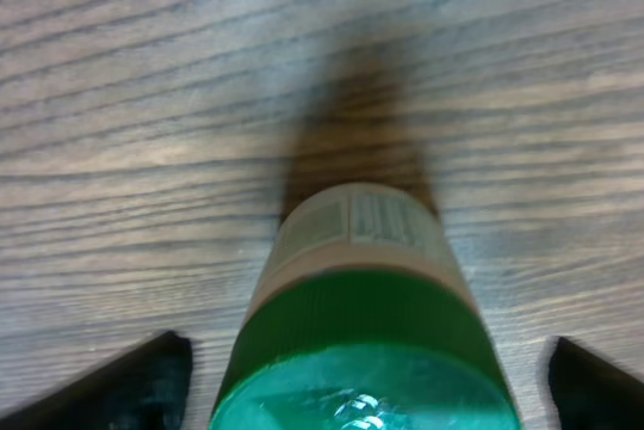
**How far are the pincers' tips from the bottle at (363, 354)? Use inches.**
1.0 inches

